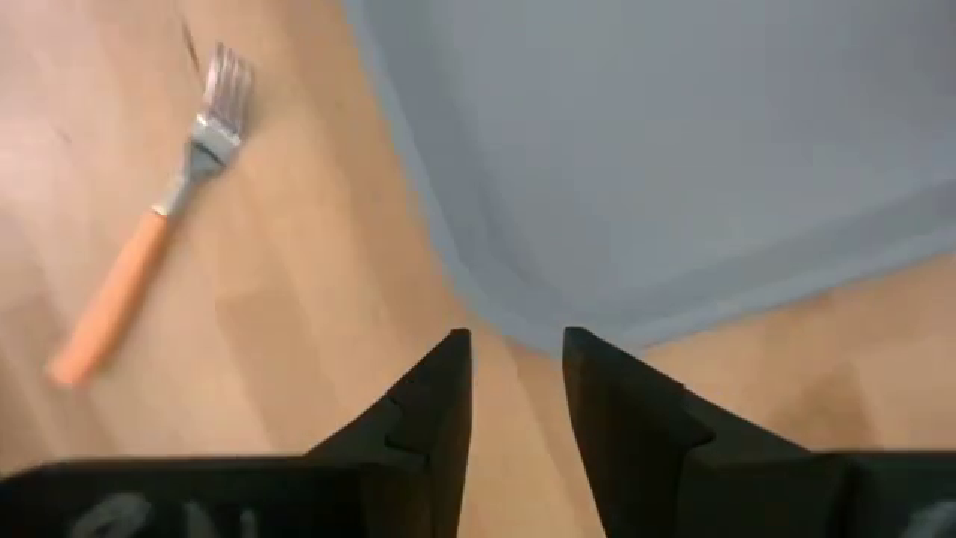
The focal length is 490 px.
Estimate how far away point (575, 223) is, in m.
0.225
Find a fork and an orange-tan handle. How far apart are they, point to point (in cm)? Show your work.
Fork: pixel (214, 142), depth ≈ 24.3 cm
Orange-tan handle: pixel (97, 331), depth ≈ 26.4 cm
Offset in the image plane ≈ 12.3 cm
Depth offset = 26.4 - 24.3 = 2.1 cm
Total distance = √(offset in the image plane² + depth offset²) = √(12.3² + 2.1²) = 12.5 cm
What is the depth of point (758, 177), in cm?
21.3
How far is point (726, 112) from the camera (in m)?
0.211
